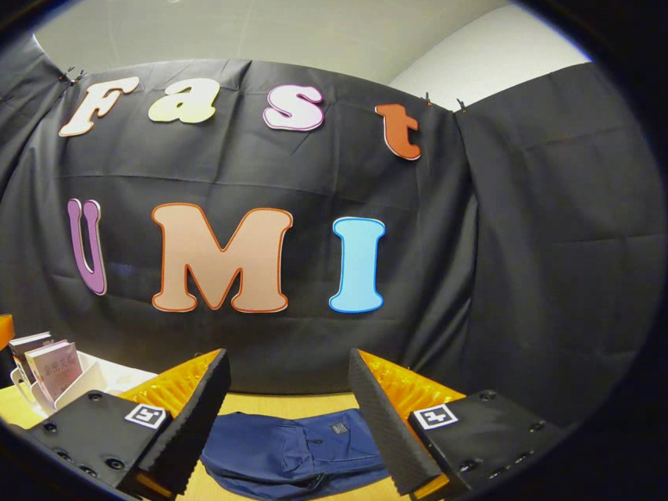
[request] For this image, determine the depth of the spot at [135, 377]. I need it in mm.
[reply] 331 mm
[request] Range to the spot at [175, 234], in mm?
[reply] 527 mm
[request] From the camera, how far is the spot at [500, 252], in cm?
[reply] 70.8 cm
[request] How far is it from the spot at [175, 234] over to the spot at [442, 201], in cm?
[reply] 85.5 cm
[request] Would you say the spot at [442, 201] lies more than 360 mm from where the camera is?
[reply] yep
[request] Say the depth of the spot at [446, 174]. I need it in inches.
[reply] 35.0 in
